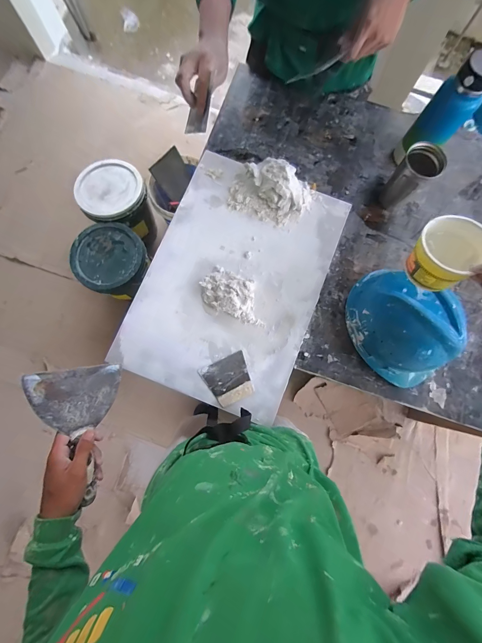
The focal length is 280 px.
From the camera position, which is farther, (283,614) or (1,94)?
(1,94)

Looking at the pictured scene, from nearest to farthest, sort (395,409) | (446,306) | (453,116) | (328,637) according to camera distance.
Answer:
(328,637)
(446,306)
(453,116)
(395,409)

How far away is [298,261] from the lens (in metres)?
0.70

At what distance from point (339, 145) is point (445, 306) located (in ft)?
1.74

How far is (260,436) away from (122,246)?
1.05 metres

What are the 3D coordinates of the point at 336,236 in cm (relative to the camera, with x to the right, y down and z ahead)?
(24.2, -21.5, 71.2)

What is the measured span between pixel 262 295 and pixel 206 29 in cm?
53.7

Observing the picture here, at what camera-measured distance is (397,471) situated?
133.2 cm

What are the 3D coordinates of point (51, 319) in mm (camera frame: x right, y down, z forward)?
(-1106, -12, 1635)

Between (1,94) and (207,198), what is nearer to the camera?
(207,198)

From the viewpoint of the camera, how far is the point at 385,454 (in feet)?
4.45

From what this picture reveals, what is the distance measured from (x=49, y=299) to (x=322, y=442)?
1.66 metres

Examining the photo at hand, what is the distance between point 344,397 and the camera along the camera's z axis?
1372mm

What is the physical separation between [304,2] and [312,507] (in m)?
0.98

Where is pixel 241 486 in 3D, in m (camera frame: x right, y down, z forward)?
(0.001, 0.200, 0.340)

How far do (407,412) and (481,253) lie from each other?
47.04 inches

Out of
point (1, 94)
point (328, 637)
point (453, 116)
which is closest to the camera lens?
point (328, 637)

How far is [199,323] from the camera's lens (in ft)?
2.18

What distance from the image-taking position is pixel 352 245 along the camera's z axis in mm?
725

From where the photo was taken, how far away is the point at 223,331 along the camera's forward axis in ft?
2.17

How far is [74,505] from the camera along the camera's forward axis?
39.2 cm

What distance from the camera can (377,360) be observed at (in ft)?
2.03

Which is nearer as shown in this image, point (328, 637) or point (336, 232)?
point (328, 637)
